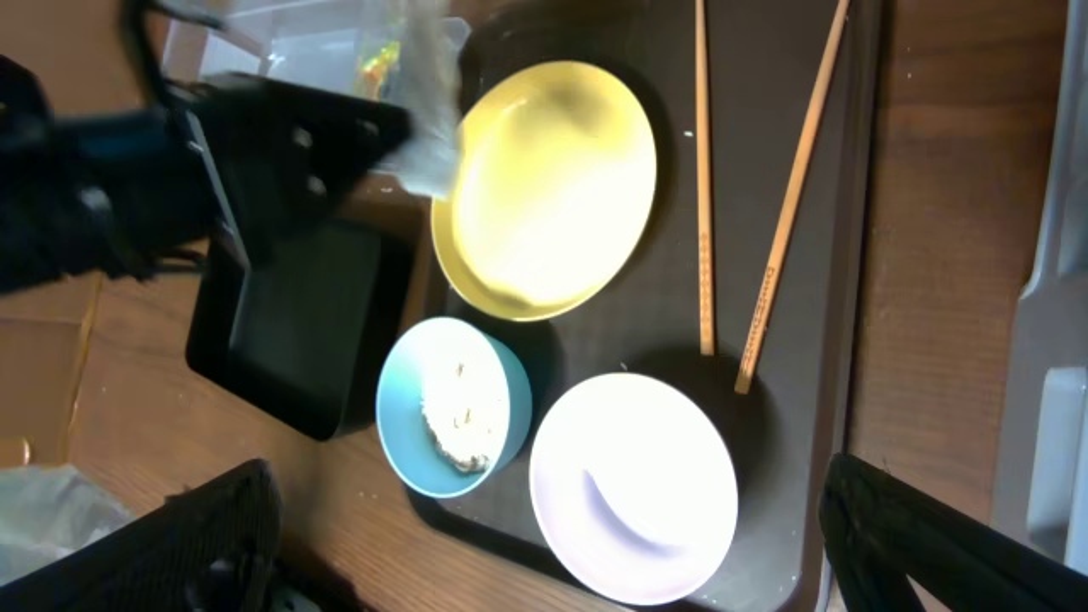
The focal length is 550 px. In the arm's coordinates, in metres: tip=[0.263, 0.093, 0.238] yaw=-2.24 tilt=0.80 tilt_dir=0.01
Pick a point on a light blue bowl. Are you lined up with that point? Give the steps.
Light blue bowl: at (444, 334)
Going straight down, the gripper lands at: (782, 431)
Gap right in the picture ≈ -0.214 m
Gap up in the picture ≈ 0.061 m
Picture right, in the arm's axes = (cos(yaw), sin(yaw)) = (cos(-2.24), sin(-2.24)) = (-0.620, -0.784)
Picture up, in the arm's axes = (-sin(yaw), cos(yaw)) = (0.784, -0.620)
Move = gap right × picture right + gap up × picture up = -0.214 × (-0.620, -0.784) + 0.061 × (0.784, -0.620) = (0.181, 0.130) m
Goal = tip + move = (0.263, 0.093) + (0.181, 0.130) = (0.444, 0.223) m
Distance to move = √(0.181² + 0.130²) = 0.223 m
Lined up (within 0.02 m)? 0.223 ≥ 0.02, so no
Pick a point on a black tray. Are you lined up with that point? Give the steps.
Black tray: at (629, 330)
Going straight down, the gripper lands at: (782, 431)
Gap right in the picture ≈ -0.088 m
Gap up in the picture ≈ 0.059 m
Picture right, in the arm's axes = (cos(yaw), sin(yaw)) = (cos(-2.24), sin(-2.24)) = (-0.620, -0.784)
Picture up, in the arm's axes = (-sin(yaw), cos(yaw)) = (0.784, -0.620)
Move = gap right × picture right + gap up × picture up = -0.088 × (-0.620, -0.784) + 0.059 × (0.784, -0.620) = (0.101, 0.032) m
Goal = tip + move = (0.263, 0.093) + (0.101, 0.032) = (0.364, 0.125) m
Distance to move = √(0.101² + 0.032²) = 0.106 m
Lined up (within 0.02 m)? 0.106 ≥ 0.02, so no
